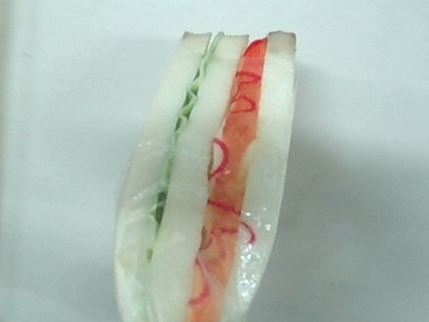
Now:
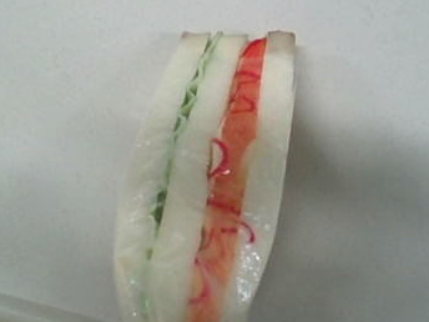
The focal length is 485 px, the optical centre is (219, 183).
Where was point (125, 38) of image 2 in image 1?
hidden
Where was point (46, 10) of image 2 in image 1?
hidden
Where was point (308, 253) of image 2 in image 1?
[398, 316]
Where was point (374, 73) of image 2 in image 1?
out of view
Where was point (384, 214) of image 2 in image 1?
out of view
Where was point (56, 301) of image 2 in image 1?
out of view
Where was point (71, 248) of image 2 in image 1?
hidden
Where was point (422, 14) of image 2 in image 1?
out of view
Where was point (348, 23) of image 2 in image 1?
out of view
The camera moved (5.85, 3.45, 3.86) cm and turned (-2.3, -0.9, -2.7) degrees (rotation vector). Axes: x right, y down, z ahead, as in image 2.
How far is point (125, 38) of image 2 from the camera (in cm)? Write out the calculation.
Match in image 1: hidden, so can't triangulate
Depth by eye ~ 20.9 cm
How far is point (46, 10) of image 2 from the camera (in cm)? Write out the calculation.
Match in image 1: hidden, so can't triangulate
Depth by eye ~ 20.9 cm
